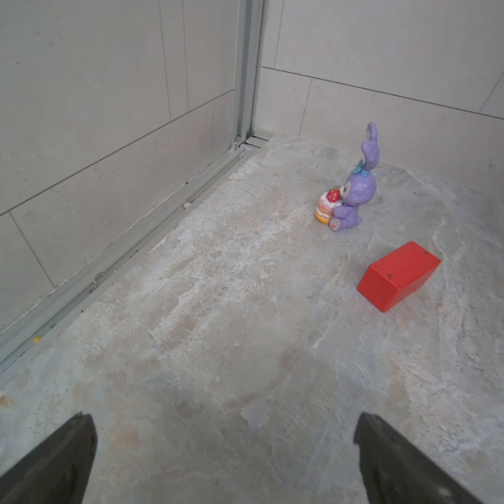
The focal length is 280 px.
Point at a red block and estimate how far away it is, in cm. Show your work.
Pixel: (396, 275)
Edge pixels: (366, 297), (428, 252)
Apparent span = sqrt((428 - 366)^2 + (297 - 252)^2) = 77 px
True span ≈ 6.2 cm
Depth = focal length * true span / apparent span = 280 * 6.2 / 77 = 22.5 cm
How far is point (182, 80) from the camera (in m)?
0.329
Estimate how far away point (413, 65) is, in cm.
34.0
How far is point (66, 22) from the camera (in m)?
0.207
